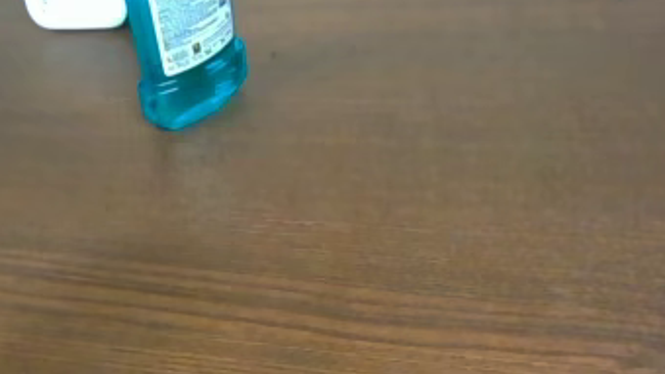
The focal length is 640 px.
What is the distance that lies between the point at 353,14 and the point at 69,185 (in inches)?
10.18

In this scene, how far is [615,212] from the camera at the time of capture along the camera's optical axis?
336 millimetres

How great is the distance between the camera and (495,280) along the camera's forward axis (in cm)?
30.3

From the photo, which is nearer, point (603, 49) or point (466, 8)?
point (603, 49)

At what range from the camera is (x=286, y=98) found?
0.418m

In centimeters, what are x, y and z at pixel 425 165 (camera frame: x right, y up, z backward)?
(4.9, 1.2, -36.5)

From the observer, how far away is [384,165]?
1.201 ft

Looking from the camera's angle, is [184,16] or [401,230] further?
[184,16]

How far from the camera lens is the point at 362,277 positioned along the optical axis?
1.000 ft

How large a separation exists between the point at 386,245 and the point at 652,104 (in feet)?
0.636

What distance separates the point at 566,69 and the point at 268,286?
25.2 centimetres

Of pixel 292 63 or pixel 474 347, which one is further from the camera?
pixel 292 63

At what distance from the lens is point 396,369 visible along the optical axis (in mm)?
268

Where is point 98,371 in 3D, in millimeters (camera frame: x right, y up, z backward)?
(-102, -80, -263)

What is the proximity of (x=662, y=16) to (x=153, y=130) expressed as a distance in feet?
1.171

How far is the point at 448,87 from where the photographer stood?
1.384 feet

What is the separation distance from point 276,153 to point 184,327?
130 millimetres

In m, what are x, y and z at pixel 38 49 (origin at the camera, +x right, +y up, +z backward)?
(-0.238, 0.112, -0.484)

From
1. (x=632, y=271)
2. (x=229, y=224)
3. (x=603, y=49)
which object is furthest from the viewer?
(x=603, y=49)

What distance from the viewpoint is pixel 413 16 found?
1.620ft

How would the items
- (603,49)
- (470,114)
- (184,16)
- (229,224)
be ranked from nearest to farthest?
(229,224), (184,16), (470,114), (603,49)

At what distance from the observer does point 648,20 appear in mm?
475

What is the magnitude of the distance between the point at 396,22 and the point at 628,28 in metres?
0.154
